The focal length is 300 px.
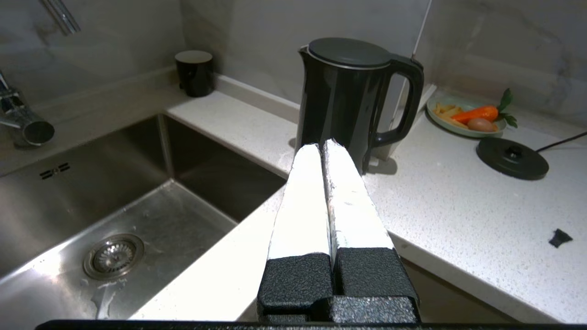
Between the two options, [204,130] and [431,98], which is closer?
[204,130]

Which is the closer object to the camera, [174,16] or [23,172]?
[23,172]

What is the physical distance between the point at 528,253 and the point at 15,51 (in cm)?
93.8

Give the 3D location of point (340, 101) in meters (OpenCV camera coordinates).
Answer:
(0.072, -0.103, 0.451)

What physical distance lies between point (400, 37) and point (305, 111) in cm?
20.8

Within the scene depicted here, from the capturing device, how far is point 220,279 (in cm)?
37.7

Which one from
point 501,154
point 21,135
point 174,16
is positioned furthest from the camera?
point 174,16

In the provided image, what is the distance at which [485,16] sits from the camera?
741 mm

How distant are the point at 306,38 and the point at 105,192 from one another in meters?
0.569

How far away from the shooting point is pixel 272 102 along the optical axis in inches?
28.66

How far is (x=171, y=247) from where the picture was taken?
669 mm

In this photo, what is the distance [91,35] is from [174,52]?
221 mm

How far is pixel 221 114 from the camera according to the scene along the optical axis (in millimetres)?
719

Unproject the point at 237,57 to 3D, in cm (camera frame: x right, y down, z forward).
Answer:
(-14.0, -28.2, 74.2)

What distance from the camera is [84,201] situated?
2.143ft

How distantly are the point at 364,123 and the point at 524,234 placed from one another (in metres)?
0.328

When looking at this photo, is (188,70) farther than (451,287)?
Yes

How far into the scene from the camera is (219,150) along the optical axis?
2.161ft

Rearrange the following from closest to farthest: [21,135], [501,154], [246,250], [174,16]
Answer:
[246,250] < [21,135] < [501,154] < [174,16]

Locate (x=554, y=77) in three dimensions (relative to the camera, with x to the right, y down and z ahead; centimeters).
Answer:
(64.5, -22.8, 72.4)

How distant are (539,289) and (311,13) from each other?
1.931ft

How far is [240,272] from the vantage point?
0.386 m

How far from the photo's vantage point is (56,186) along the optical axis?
594 millimetres
